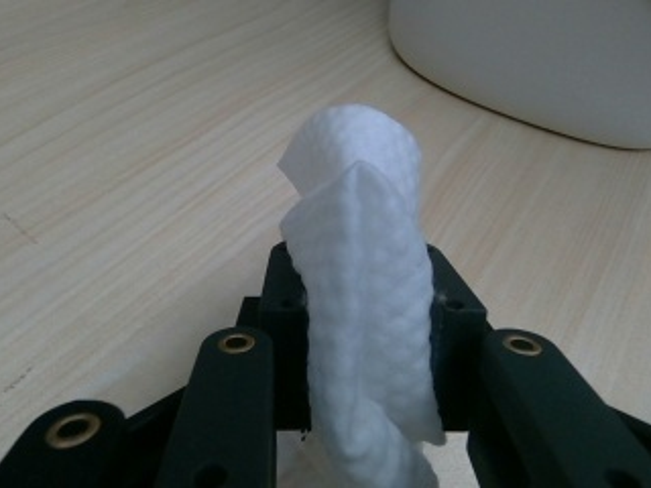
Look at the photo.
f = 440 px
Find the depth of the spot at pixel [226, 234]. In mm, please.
about 165 millimetres
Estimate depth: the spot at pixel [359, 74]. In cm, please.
about 23.6 centimetres
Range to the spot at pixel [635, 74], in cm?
about 19.6 centimetres
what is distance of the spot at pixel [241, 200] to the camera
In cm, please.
about 17.5 centimetres
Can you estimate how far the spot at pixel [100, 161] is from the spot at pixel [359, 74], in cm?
about 13.7 centimetres
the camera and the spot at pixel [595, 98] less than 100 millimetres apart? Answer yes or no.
no
